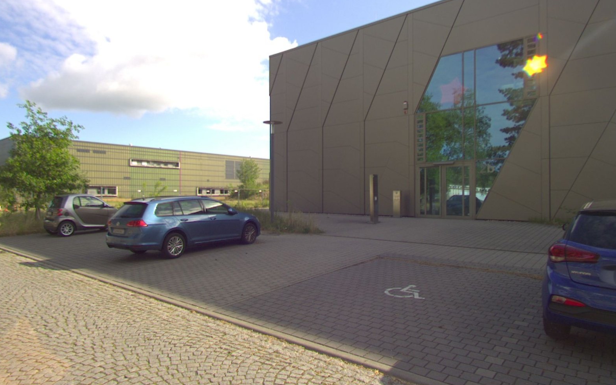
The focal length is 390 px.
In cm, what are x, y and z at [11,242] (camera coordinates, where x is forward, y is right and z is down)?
(1326, -1041, 170)

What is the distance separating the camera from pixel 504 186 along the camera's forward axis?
657 inches

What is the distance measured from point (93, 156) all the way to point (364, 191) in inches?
2443

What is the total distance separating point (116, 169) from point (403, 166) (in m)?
64.7

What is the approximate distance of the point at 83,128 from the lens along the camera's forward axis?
17.7m

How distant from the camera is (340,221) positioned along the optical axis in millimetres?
18222

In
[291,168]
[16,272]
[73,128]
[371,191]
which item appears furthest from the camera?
[291,168]

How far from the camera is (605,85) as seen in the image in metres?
14.7

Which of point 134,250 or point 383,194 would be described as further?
point 383,194

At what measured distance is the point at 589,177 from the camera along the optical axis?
14952mm

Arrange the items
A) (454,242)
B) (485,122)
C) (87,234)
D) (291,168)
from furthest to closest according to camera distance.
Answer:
1. (485,122)
2. (291,168)
3. (87,234)
4. (454,242)

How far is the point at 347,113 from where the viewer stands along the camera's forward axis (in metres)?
21.4

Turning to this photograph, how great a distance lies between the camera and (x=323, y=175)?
22471mm

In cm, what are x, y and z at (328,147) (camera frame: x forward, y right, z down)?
(2225, 116, -251)

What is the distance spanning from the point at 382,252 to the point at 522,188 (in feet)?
31.4

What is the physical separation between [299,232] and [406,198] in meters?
7.52

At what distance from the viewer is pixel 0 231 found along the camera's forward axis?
572 inches

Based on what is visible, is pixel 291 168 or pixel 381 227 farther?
pixel 291 168

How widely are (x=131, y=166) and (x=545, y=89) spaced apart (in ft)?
233

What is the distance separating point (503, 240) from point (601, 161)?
6653 millimetres

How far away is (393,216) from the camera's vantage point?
19770 mm

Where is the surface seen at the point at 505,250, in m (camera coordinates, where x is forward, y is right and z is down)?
(9.79, 4.82, 1.38)

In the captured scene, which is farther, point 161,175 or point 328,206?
point 161,175
